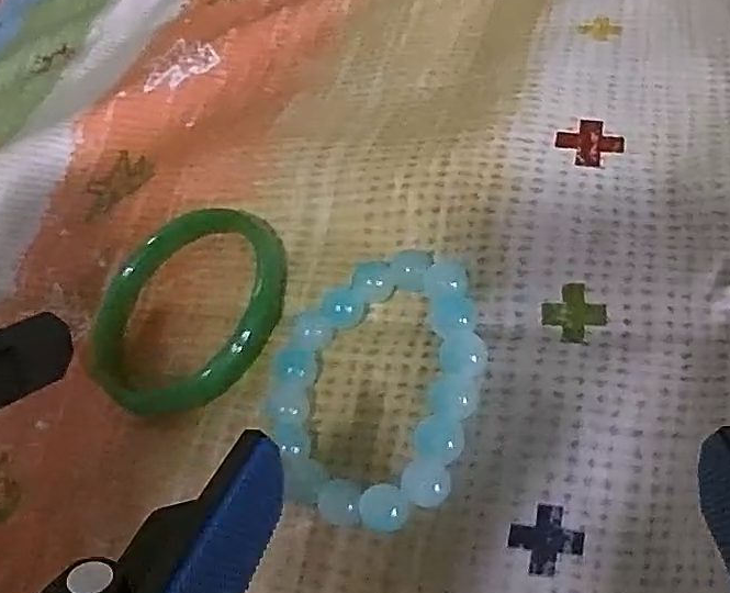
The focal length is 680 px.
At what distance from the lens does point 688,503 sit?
0.129m

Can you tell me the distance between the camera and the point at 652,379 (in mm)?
146

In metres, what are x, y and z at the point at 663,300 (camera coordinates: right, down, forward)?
(0.073, 0.001, 0.154)

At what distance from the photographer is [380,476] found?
0.521 feet

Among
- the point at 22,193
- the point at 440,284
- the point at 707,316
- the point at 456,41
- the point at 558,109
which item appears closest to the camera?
the point at 707,316

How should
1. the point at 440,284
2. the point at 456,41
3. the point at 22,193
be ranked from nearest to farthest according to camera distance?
the point at 440,284 → the point at 456,41 → the point at 22,193

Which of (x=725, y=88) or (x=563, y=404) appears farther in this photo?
(x=725, y=88)

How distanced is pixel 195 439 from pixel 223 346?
30 mm

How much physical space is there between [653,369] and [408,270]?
0.235 feet

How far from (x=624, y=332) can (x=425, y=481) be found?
0.196ft

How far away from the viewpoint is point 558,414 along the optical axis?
15.1cm

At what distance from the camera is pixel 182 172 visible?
25.6cm

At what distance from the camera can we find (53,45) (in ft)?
1.264

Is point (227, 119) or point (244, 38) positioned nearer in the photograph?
point (227, 119)

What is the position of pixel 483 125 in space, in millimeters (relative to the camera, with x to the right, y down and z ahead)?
(37, -55, 209)

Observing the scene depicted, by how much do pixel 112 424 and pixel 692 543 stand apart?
0.169m

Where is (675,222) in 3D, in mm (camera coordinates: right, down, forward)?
(81, -20, 164)

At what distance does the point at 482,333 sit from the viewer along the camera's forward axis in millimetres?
169

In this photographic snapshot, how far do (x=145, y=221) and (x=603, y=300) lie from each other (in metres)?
0.171

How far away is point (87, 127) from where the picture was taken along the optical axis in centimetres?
30.1

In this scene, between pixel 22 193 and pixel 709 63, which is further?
pixel 22 193

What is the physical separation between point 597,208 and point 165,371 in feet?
0.456

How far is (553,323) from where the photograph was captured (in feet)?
0.533
